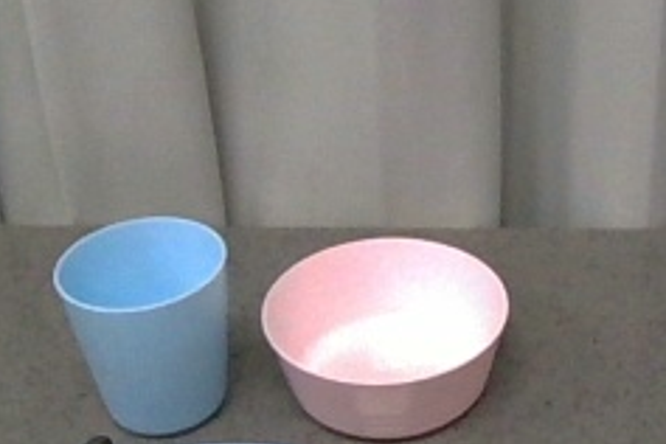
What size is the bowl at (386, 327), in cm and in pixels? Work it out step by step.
True size ≈ 11.5 cm
Edge pixels: (268, 338), (498, 338)
Size in the image = 498 - 268 = 230 px
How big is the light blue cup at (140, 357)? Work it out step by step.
True size ≈ 10.4 cm
Edge pixels: (140, 220), (140, 434)
Size in the image = 434 - 220 = 214 px
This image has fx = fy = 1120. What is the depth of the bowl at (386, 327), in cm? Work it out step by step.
Depth = focal length · true size / size in the image = 1120 · 11.5 / 230 = 56.0 cm
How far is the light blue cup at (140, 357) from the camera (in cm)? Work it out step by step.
Depth = focal length · true size / size in the image = 1120 · 10.4 / 214 = 54.4 cm
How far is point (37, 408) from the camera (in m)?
0.56
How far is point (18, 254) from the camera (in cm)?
67.7
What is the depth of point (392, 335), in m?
0.60
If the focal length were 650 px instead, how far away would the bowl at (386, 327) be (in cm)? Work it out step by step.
Depth = focal length · true size / size in the image = 650 · 11.5 / 230 = 32.5 cm
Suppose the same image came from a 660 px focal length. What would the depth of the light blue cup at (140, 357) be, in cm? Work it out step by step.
Depth = focal length · true size / size in the image = 660 · 10.4 / 214 = 32.1 cm
